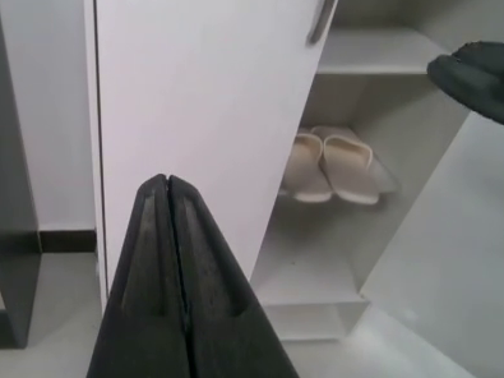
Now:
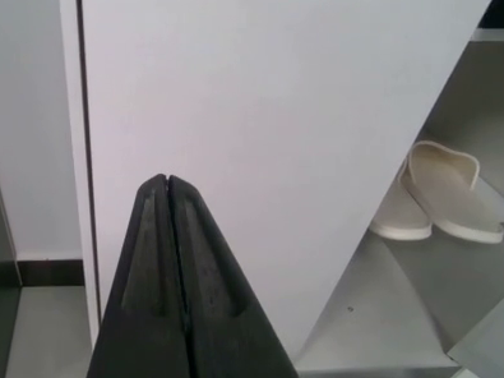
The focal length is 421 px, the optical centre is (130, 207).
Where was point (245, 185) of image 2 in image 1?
[197, 161]
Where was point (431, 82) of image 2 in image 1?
[300, 99]
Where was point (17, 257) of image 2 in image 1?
[39, 228]
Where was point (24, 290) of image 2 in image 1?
[44, 255]
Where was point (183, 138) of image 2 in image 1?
[157, 131]
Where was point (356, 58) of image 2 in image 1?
[253, 86]
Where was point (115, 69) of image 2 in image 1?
[118, 92]
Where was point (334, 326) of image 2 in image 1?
[280, 273]
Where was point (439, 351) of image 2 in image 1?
[354, 291]
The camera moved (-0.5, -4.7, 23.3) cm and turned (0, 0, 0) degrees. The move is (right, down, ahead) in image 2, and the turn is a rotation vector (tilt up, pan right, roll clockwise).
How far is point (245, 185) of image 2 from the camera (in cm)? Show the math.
Match in image 1: (197, 161)
Lens distortion: small
Without the rotation = (197, 161) rotated by (0, 0, 0) degrees = (197, 161)
Shift in x = 197 - 245 = -48 px
Pixels from centre = 197 - 130 = 67 px
Depth = (focal length * move right - pixels from centre * move ahead) / shift = (421 * (-0.5) - 67 * 23.3) / (-48) = (-210.5 - 1561.1) / (-48) = -1771.6 / (-48) = 36.9 cm
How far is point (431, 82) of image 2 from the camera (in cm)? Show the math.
Match in image 1: (300, 99)
Lens distortion: too large to triangulate
Depth ≈ 30.8 cm
